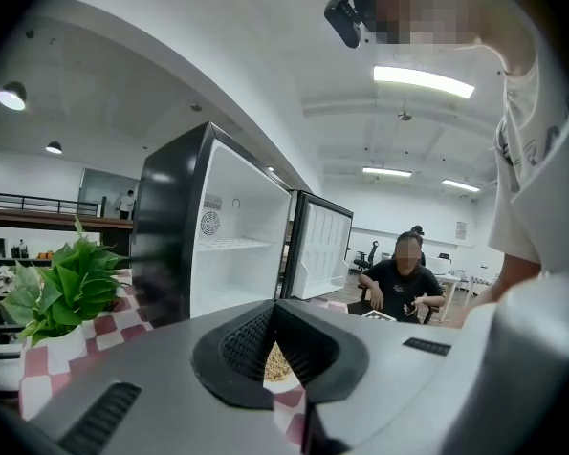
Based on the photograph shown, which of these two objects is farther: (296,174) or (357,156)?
(357,156)

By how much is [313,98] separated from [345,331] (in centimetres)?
331.8

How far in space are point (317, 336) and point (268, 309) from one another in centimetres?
4.0

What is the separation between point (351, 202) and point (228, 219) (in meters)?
4.748

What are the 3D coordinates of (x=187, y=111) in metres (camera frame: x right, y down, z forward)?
(-1.774, -2.219, 1.949)

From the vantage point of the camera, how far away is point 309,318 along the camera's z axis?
7.7 cm

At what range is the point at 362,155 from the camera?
3.517 m

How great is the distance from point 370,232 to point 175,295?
501.5 cm

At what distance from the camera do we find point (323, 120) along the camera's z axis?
2.628 m

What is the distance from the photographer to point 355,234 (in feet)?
14.575

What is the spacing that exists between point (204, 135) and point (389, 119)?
346.9 centimetres

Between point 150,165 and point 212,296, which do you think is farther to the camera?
point 212,296

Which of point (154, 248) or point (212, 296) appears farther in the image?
point (212, 296)

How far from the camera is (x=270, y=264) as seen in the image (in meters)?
0.551

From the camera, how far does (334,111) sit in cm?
223.3

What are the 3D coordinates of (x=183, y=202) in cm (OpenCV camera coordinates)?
(-15.4, -4.0, 18.9)

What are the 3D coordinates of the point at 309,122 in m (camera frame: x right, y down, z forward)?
(0.567, -2.277, 2.748)

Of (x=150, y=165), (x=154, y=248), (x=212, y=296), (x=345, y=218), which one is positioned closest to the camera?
(x=154, y=248)

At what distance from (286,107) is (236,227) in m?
2.280

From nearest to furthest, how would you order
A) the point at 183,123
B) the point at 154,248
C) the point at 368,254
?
1. the point at 154,248
2. the point at 183,123
3. the point at 368,254

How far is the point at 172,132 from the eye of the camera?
2.524 m

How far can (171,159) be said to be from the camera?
0.217m

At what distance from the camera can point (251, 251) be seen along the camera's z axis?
580 mm
